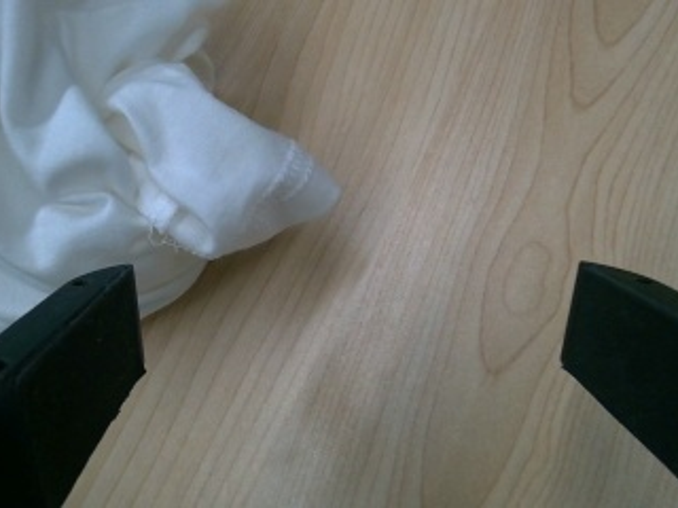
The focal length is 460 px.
Q1. Which sits in front relative to the camera, pixel (469, 138) or pixel (664, 329)?
A1. pixel (664, 329)

Q2. Tell me how far it is between pixel (253, 221) and pixel (469, 138).
A2. 9.2 centimeters

Q3. At what distance from the camera does pixel (460, 307) appear?
A3. 15.1 centimeters

Q4. what depth is pixel (253, 221) at
A4. 12.3 centimeters

Q5. Between pixel (543, 413) and pixel (554, 60), what's the distance?
A5. 12.6 centimeters

Q6. Say which is more distant from the camera: pixel (543, 413) or pixel (64, 460).
A6. pixel (543, 413)

Q7. what is distance of pixel (554, 60) to the camera
A7. 17.7 centimeters

